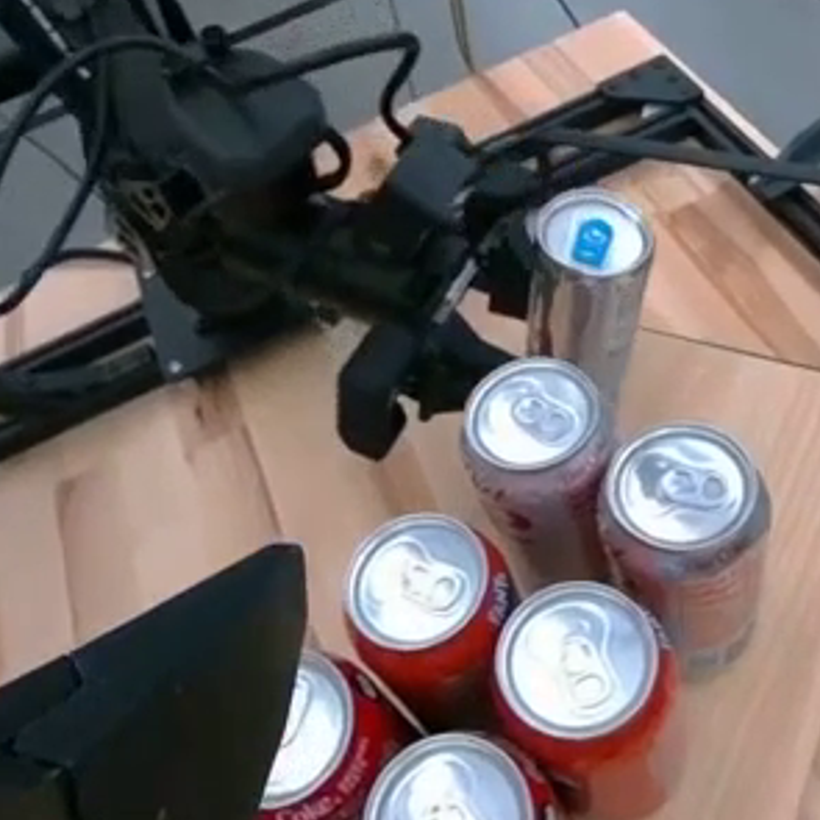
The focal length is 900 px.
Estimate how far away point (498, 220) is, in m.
0.480
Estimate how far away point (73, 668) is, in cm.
7.2
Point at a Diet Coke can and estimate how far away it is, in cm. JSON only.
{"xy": [585, 660], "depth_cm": 30.0}
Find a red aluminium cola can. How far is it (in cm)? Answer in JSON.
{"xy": [432, 590], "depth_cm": 32.5}
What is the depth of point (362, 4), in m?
2.460
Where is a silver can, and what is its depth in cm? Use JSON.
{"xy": [593, 265], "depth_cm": 38.7}
